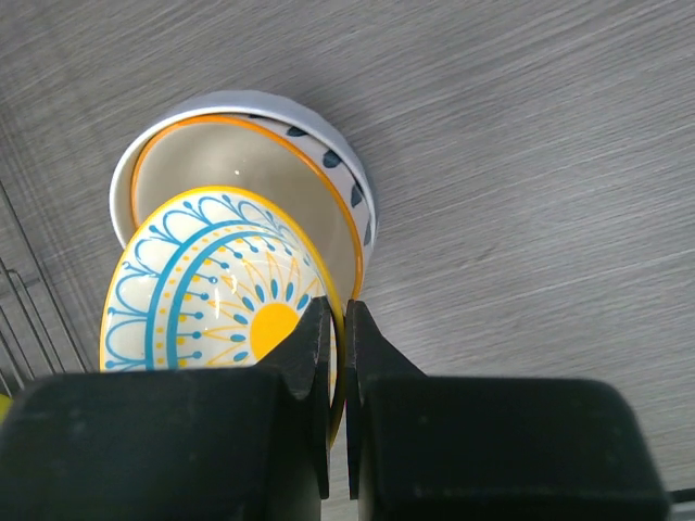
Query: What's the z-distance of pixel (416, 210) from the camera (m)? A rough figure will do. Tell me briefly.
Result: Along the camera's viewing axis, pixel (416, 210) is 0.27 meters out.
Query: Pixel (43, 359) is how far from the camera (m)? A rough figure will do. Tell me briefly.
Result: The distance between the lens and pixel (43, 359) is 0.35 meters.
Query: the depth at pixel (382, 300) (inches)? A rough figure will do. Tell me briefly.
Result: Measured from the camera, pixel (382, 300) is 11 inches away.
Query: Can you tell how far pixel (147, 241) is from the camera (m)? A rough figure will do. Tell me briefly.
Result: From the lens, pixel (147, 241) is about 0.18 meters away.
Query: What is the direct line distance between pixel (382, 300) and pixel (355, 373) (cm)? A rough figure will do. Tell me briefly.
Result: The Euclidean distance from pixel (382, 300) to pixel (355, 373) measures 20 centimeters.
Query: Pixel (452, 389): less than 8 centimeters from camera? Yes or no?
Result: yes
